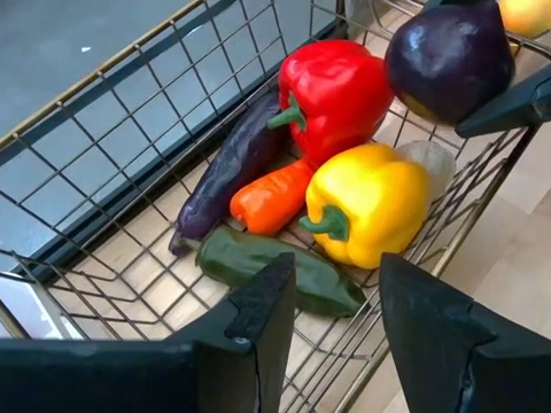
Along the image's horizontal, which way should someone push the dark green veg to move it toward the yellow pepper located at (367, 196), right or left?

right

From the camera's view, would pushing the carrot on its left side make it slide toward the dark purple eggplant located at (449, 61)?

yes

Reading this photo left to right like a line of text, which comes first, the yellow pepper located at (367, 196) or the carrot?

the carrot

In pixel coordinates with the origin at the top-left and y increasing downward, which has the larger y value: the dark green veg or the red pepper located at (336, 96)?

the dark green veg

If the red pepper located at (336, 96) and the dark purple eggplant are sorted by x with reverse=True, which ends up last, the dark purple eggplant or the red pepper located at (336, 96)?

the red pepper

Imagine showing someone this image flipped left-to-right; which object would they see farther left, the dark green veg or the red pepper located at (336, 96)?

the red pepper

